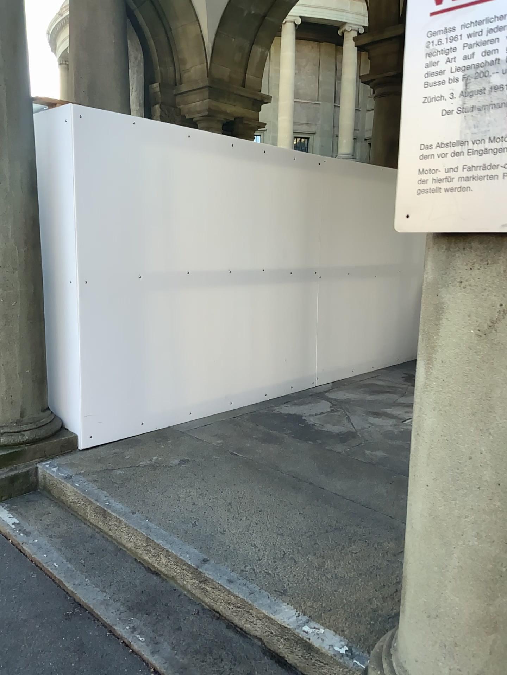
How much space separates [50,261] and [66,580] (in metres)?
1.93

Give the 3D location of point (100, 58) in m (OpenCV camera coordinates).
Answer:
(-0.96, -1.72, 3.54)

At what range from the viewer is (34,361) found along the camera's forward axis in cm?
347

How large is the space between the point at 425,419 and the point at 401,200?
53cm

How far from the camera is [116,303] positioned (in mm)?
3639

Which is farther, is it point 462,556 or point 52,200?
point 52,200

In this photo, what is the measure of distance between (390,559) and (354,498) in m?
0.57

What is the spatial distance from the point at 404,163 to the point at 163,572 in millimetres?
2065

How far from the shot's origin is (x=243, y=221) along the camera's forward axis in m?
4.37

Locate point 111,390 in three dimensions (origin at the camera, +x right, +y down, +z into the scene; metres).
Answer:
(-0.93, 0.40, 3.68)

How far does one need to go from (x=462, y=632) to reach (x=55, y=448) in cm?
279

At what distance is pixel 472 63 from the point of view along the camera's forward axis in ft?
3.75

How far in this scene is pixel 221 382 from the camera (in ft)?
14.5

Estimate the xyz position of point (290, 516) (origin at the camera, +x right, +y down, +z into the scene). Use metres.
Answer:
(0.19, 0.92, 2.76)

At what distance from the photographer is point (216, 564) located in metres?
2.38

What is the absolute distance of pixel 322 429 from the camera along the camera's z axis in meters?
4.04

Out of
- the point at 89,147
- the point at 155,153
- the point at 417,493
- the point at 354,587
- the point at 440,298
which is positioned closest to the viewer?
the point at 440,298

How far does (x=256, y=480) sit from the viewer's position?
3.19 m

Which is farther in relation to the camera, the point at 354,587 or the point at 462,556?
the point at 354,587

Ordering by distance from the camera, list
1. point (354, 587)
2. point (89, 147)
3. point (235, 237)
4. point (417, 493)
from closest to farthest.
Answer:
point (417, 493) → point (354, 587) → point (89, 147) → point (235, 237)

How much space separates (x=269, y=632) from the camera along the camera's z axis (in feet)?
6.89

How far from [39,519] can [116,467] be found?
50 cm

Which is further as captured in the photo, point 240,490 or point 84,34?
point 84,34
